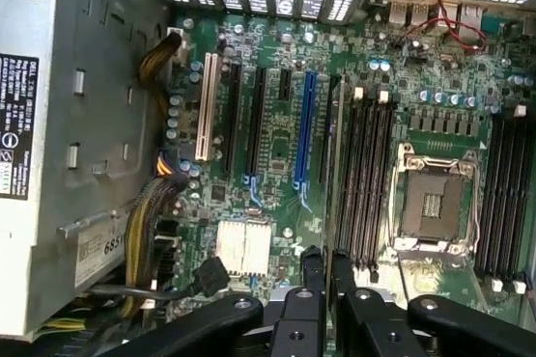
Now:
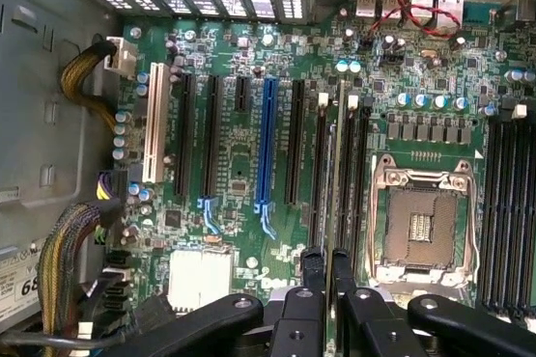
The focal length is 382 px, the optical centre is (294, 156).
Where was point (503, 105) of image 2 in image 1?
[506, 105]
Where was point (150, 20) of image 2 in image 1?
[201, 13]
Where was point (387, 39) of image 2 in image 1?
[414, 43]
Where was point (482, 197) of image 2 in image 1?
[484, 181]
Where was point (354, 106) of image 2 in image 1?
[384, 101]
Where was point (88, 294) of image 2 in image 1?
hidden
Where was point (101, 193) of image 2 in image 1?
[163, 168]
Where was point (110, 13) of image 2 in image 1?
[167, 5]
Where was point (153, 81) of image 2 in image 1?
[207, 70]
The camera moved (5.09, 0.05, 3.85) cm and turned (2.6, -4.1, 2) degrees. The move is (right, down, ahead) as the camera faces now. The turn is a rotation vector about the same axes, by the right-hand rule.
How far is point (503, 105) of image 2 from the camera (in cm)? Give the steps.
Match in image 1: (506, 105)
Lens distortion: small
With the camera's turn undone = (506, 105) rotated by (-2.6, 4.1, -2) degrees = (540, 113)
Disparity in x = 540 − 503 = 37 px
Pixels from centre = 540 − 294 = 246 px
Depth = (focal length × move right − pixels from centre × move ahead) ÷ disparity = (382 × 5.09 − 246 × 3.85) ÷ 37 = (1944.38 − 947.1) ÷ 37 = 997.28 ÷ 37 = 27.0 cm
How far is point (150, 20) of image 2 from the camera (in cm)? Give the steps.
Match in image 1: (201, 13)
Lens distortion: small
With the camera's turn undone = (201, 13) rotated by (-2.6, 4.1, -2) degrees = (226, 37)
Disparity in x = 226 − 150 = 76 px
Pixels from centre = 226 − 294 = -68 px
Depth = (focal length × move right − pixels from centre × move ahead) ÷ disparity = (382 × 5.09 − (-68) × 3.85) ÷ 76 = (1944.38 − (-261.8)) ÷ 76 = 2206.18 ÷ 76 = 29.0 cm
